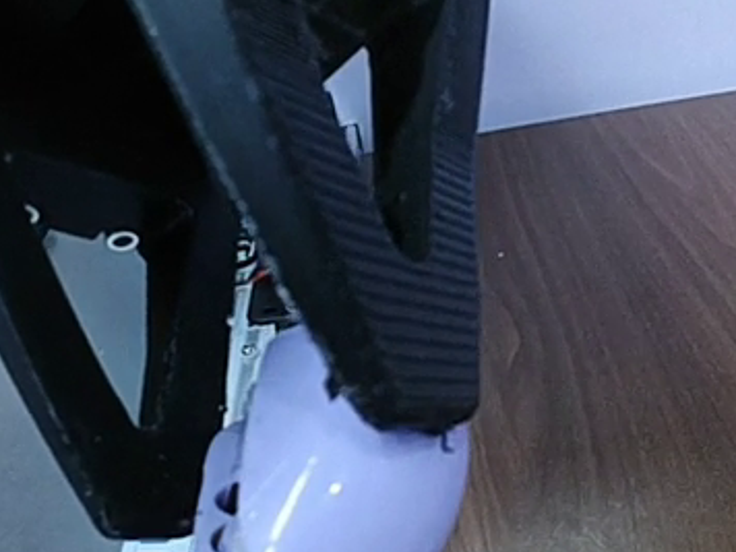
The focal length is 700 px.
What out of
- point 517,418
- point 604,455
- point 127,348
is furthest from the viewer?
point 127,348

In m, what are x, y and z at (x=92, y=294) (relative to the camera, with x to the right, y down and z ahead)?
(-0.229, 0.018, 0.555)

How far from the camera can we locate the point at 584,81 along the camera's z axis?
0.695 m

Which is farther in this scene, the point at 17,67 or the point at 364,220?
the point at 17,67

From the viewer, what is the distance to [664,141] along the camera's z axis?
590mm

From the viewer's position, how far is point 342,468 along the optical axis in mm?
66

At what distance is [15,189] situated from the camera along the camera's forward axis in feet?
0.311

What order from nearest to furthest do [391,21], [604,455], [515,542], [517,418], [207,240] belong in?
[391,21] → [207,240] → [515,542] → [604,455] → [517,418]

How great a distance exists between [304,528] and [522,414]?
1.102ft

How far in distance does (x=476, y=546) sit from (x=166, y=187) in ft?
0.862

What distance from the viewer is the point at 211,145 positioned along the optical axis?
59 mm

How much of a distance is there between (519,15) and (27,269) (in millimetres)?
651

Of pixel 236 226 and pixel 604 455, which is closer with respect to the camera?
pixel 236 226

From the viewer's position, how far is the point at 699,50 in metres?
0.678

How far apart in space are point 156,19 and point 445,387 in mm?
43

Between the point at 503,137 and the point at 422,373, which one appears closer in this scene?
the point at 422,373

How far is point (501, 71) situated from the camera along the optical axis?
68.7cm

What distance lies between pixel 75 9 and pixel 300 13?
0.180ft

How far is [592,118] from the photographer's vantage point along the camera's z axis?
0.654 m

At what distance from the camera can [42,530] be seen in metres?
0.357

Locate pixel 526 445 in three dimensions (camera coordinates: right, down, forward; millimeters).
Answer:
(86, 91, 364)

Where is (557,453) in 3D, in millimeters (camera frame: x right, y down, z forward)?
(101, 94, 356)

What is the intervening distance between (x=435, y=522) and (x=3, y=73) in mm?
94
